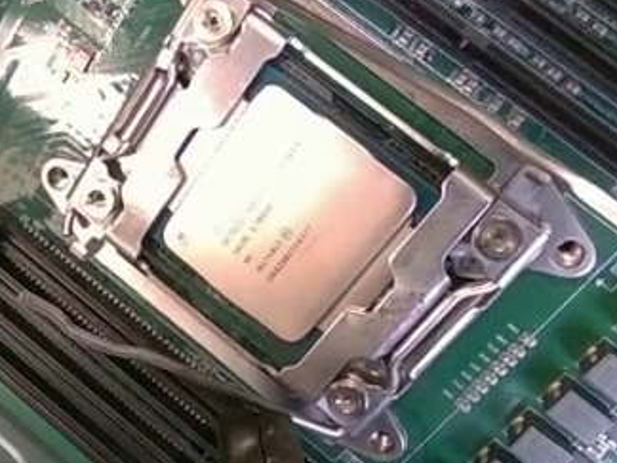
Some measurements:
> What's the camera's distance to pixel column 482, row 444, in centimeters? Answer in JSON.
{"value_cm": 16.4}
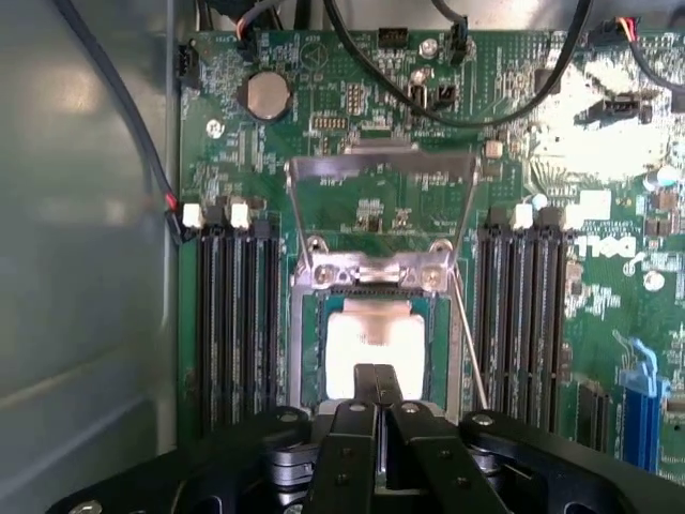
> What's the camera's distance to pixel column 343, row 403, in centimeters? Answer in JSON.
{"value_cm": 11.6}
